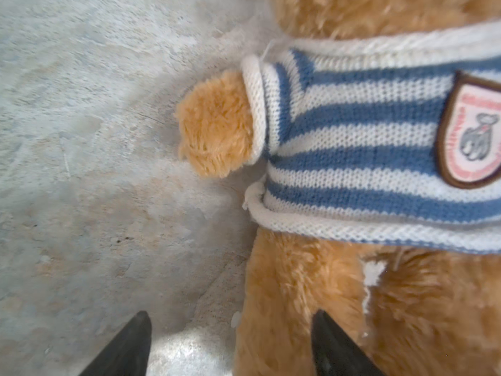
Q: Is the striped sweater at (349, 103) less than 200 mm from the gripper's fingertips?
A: Yes
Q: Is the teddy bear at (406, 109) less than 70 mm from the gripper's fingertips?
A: No
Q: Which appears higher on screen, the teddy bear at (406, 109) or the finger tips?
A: The teddy bear at (406, 109)
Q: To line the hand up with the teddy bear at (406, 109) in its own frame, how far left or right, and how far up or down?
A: Right 66 mm, up 72 mm
